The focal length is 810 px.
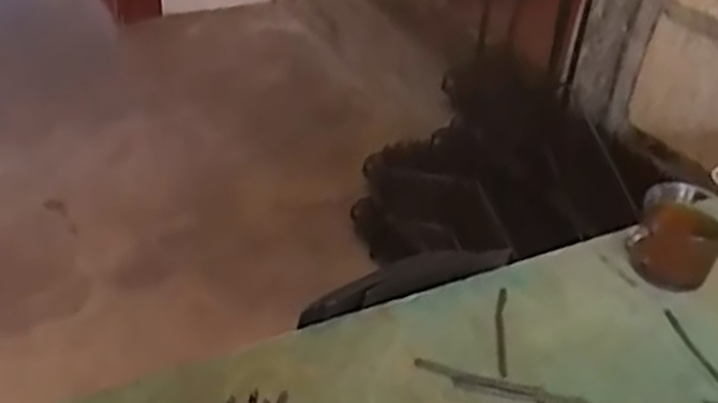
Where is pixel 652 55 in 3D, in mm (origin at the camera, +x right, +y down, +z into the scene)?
(514, -258, 1472)

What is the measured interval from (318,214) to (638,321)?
1108 millimetres

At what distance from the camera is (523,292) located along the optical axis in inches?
27.76

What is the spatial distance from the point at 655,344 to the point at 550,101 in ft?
2.704

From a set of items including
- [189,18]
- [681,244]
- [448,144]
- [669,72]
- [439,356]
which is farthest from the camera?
[189,18]

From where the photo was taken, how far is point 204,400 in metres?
0.588

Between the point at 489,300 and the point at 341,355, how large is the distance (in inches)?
5.36

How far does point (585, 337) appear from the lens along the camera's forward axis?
0.670m

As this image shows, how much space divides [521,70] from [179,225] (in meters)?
0.746

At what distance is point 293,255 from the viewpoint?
5.469 feet

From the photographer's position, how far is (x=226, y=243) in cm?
164.8

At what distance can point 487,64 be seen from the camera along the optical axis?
142.1 centimetres

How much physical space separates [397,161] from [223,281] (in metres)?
0.422

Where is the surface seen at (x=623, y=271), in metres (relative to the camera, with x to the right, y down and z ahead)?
(0.233, 0.062, 0.746)

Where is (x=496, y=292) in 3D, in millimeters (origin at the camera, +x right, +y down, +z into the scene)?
(115, 76, 700)

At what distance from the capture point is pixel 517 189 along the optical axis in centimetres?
158.9

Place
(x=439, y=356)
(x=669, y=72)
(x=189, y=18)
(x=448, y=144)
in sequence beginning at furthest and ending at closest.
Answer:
(x=189, y=18) > (x=448, y=144) > (x=669, y=72) > (x=439, y=356)

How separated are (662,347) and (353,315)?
24.6 centimetres

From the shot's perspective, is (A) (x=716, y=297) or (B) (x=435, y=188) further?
(B) (x=435, y=188)

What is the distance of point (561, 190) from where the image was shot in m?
1.548

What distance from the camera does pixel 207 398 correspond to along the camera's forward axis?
0.588 m

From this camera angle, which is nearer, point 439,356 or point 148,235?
point 439,356
